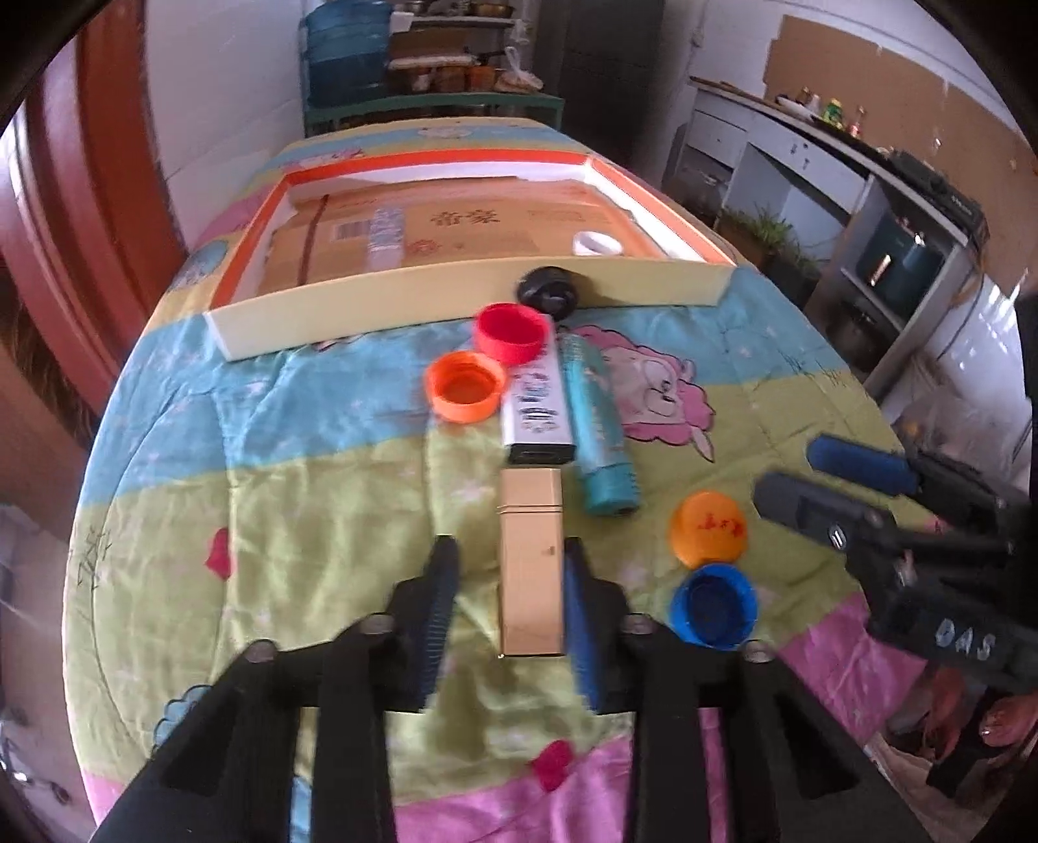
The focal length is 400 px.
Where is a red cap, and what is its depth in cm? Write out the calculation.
Location: (511, 331)
Endpoints: (477, 312), (542, 353)
Size in pixels = √((542 - 477)² + (353 - 312)²) = 77 px
Real size ≈ 3.2 cm
Depth = focal length × real size / size in pixels = 400 × 3.2 / 77 = 16.6 cm
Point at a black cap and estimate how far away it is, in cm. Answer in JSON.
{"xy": [549, 290], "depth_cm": 17.9}
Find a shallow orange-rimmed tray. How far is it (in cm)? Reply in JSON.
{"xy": [455, 296], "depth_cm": 17.9}
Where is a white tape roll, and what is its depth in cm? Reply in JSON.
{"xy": [595, 244], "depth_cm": 23.8}
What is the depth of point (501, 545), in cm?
11.3
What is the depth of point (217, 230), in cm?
26.3
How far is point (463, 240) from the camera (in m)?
0.236
